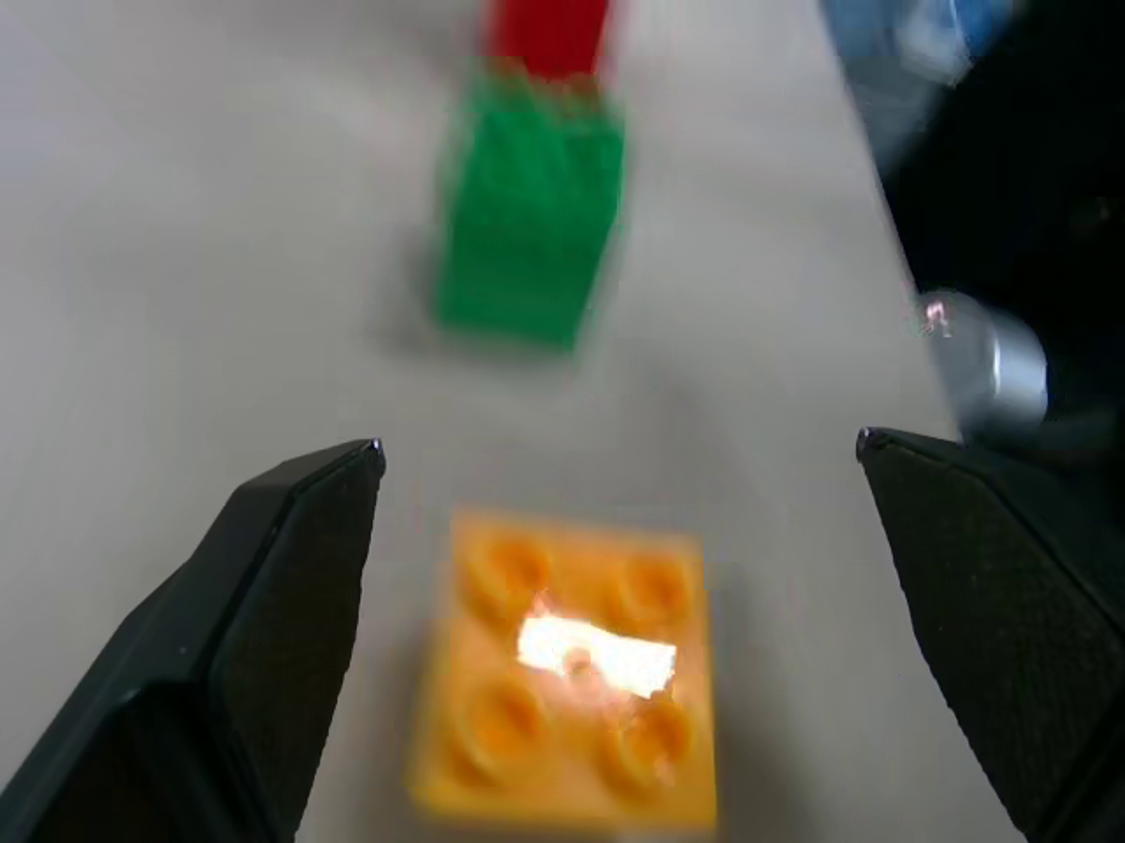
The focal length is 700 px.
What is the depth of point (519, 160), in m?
0.123
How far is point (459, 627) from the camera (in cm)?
8.5
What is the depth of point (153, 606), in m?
0.062
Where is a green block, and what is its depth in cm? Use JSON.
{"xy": [533, 192], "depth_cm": 12.0}
